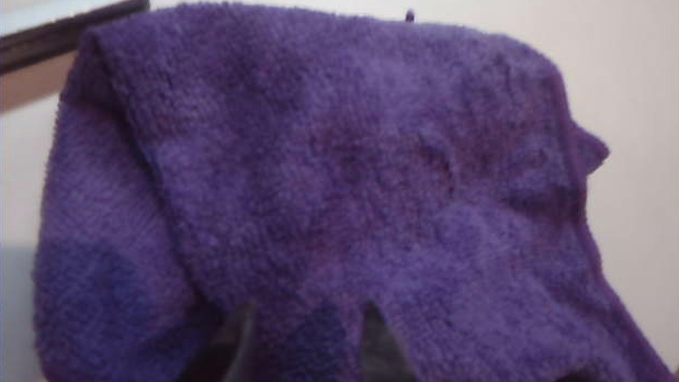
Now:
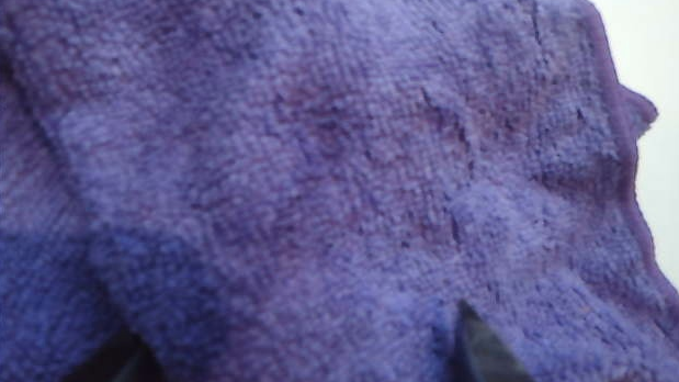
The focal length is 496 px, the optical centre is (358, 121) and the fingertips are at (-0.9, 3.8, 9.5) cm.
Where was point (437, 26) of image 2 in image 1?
[431, 84]
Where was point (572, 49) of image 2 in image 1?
[536, 102]
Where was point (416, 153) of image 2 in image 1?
[413, 180]
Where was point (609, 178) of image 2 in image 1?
[564, 204]
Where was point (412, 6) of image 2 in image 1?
[413, 68]
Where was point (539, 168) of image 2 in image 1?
[507, 193]
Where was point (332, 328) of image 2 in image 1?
[349, 304]
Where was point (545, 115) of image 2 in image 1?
[514, 152]
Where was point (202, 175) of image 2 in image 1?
[258, 191]
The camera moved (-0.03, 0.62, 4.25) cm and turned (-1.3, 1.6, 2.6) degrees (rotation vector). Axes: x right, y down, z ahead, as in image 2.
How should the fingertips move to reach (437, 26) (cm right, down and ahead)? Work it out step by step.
Match in image 1: (431, 84)
Lens distortion: small
With the camera's turn undone = (431, 84) rotated by (1.3, -1.6, -2.6) degrees = (415, 70)
Shift in y = 70 - 26 = 44 px
Pixels from centre = 70 - 121 = -51 px
Depth = (focal length × move down - pixels from centre × move ahead) / shift = (496 × 0.62 - (-51) × 4.25) / 44 = (307.52 - (-216.75)) / 44 = 524.27 / 44 = 11.9 cm
Right of the camera = (x - centre x) × depth / focal length = (437 - 358) × 11.9 / 496 = 1.9 cm
Down from the camera = (y - centre y) × depth / focal length = (26 - 121) × 11.9 / 496 = -2.3 cm
Offset = (right, down, depth) - fingertips = (1.9, -2.3, 11.9) - (-0.9, 3.8, 9.5) = (2.8, -6.1, 2.4) cm
Between the fingers? no
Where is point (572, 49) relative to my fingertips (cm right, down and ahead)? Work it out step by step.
Match in image 1: (536, 102)
Lens distortion: small
With the camera's turn undone = (536, 102) rotated by (1.3, -1.6, -2.6) degrees = (519, 83)
Shift in x = 519 - 572 = -53 px
Pixels from centre = 519 - 358 = 161 px
Depth = (focal length × move right - pixels from centre × move ahead) / shift = (496 × (-0.03) - 161 × 4.25) / (-53) = (-14.88 - 684.25) / (-53) = -699.13 / (-53) = 13.2 cm
Right of the camera = (x - centre x) × depth / focal length = (572 - 358) × 13.2 / 496 = 5.7 cm
Down from the camera = (y - centre y) × depth / focal length = (49 - 121) × 13.2 / 496 = -1.9 cm
Offset = (right, down, depth) - fingertips = (5.7, -1.9, 13.2) - (-0.9, 3.8, 9.5) = (6.6, -5.7, 3.7) cm
Between the fingers? no
